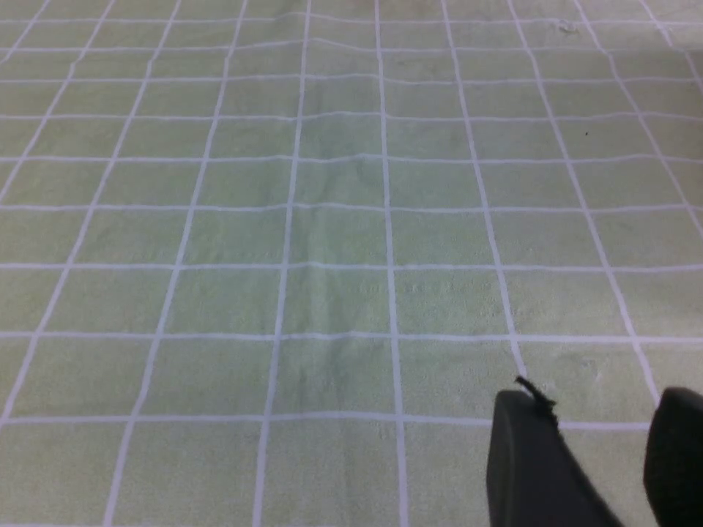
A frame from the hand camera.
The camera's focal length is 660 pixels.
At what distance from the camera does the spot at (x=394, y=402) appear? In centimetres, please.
It's about 24.2 centimetres away.
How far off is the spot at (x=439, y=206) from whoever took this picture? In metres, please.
Looks like 0.328 metres.
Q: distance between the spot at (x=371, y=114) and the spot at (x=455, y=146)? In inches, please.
About 2.2 inches.
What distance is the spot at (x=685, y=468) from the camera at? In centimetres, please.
I'd say 10.7 centimetres.
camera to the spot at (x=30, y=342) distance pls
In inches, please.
Estimated at 10.3 inches.
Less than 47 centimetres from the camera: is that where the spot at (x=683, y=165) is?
Yes.
